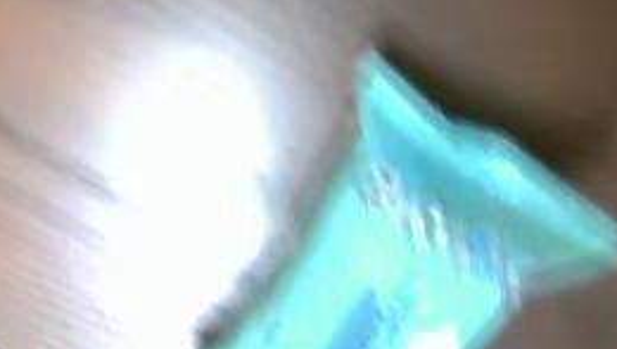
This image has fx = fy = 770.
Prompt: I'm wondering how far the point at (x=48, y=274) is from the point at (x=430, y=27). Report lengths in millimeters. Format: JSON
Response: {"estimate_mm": 156}

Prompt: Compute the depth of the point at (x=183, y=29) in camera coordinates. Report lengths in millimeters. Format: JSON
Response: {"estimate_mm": 233}

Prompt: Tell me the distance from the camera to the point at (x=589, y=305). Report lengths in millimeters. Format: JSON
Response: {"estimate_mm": 270}

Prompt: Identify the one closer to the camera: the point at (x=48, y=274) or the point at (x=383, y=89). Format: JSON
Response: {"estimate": "point at (x=383, y=89)"}

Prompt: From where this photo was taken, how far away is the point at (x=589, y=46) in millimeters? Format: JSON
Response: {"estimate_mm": 234}

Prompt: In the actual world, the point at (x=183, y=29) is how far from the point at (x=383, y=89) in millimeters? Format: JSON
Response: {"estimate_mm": 64}

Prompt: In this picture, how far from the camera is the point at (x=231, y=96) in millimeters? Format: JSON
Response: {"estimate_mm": 242}

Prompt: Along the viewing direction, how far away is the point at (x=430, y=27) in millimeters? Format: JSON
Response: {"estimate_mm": 232}

